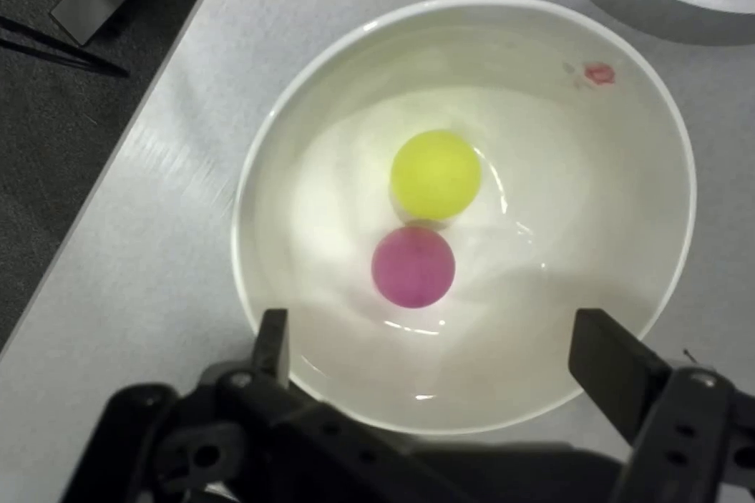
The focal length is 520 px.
I'm about to grab the purple ball at (414, 267). How wide is it?
3.9 centimeters
Find the real distance, not the image one, between the purple ball at (414, 267) and the yellow ball at (434, 175).
4.6 centimeters
From this vantage point, how far off is the yellow ball at (434, 175)?
22.3 centimeters
